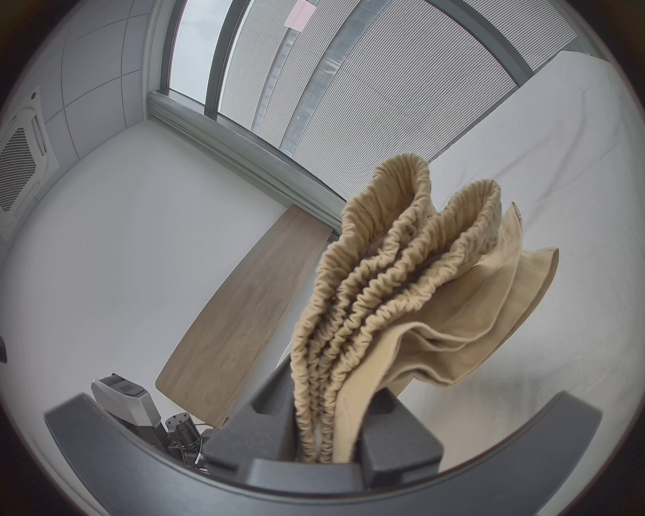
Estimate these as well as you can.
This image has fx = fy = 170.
**Question:** the depth at point (x=311, y=133) in centimeters? No need to be exact. Just the number.
**Answer:** 102

**Question:** Does the camera see point (x=392, y=117) from a shorter distance than point (x=299, y=244)?
**Answer:** Yes

**Question:** How far is point (x=166, y=259) to point (x=299, y=244) in centimeters? No need to be exact. Just the number.
**Answer:** 87

**Question:** Point (x=191, y=297) from point (x=221, y=365), distance in centimeters? No need to be exact. Just the number.
**Answer:** 40

**Question:** For this image, is the camera closer to point (x=206, y=281) or not, when compared with point (x=221, y=365)?
**Answer:** No

**Question:** What's the range from the camera to point (x=166, y=259) in centimeters? No need to be exact. Just the number.
**Answer:** 83

**Question:** Estimate the distance that separates point (x=206, y=281) and point (x=392, y=117). I need it in centimeters. No need to be exact. Just the number.
**Answer:** 141

**Question:** Guess how far point (x=191, y=297) is from the lens. I need it in centimeters. No need to be exact. Just the number.
**Answer:** 83

